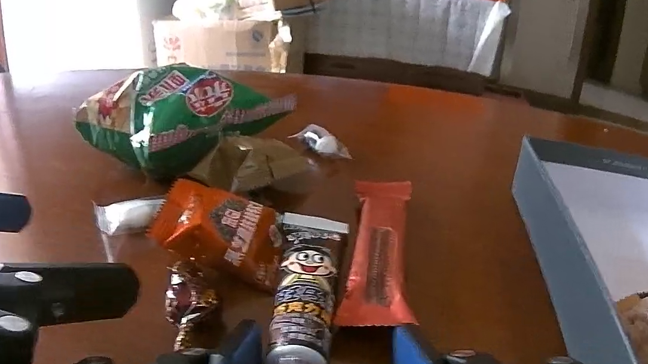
Tell me how far into the scene the green chip bag near <159, 120> sits, measured from the camera. Reply in plain English.
Answer:
Somewhere near 0.242 m.
distance the orange packet near <216, 228> and the green chip bag near <159, 120>
Reply in plain English.
Answer:
Close to 0.090 m.
What's the depth of the orange packet near <216, 228> in this frame? Reply in plain English.
Answer:
Close to 0.199 m.
The orange packet near <216, 228>, length end to end? Reply in plain English.
Answer:
About 0.063 m, I think.
